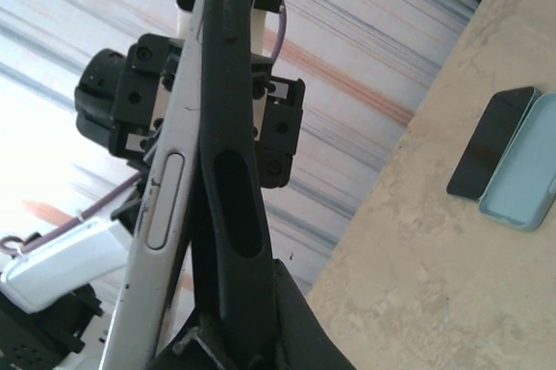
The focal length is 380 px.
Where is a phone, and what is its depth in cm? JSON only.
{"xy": [507, 109], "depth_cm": 45.3}
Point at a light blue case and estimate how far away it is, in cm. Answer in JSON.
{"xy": [519, 193], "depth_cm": 38.0}
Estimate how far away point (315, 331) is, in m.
0.064
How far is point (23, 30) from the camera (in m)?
0.725
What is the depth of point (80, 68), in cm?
73.9
